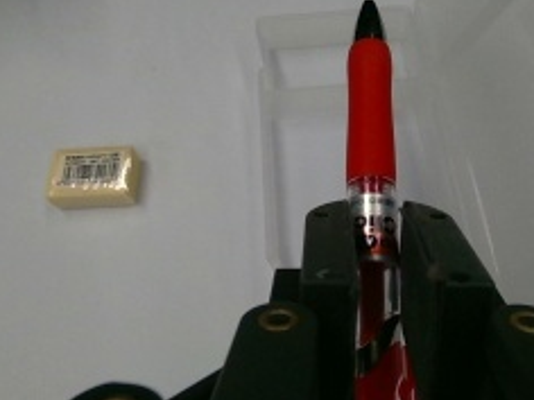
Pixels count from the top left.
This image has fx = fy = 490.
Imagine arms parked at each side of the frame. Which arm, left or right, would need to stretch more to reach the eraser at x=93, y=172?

Right

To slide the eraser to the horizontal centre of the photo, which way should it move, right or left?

Right

